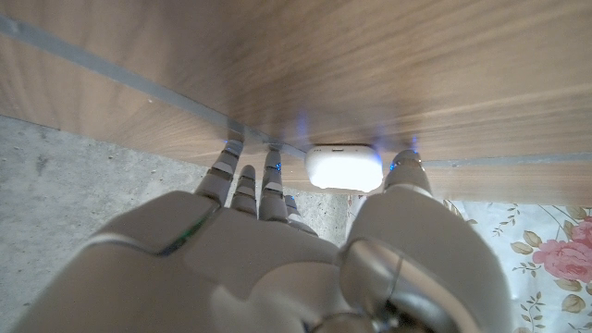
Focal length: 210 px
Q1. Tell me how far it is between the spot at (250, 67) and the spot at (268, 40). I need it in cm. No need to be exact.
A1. It's about 2 centimeters.

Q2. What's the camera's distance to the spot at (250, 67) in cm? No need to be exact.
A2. Close to 8 centimeters.

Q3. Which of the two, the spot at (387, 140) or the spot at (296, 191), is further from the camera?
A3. The spot at (296, 191).

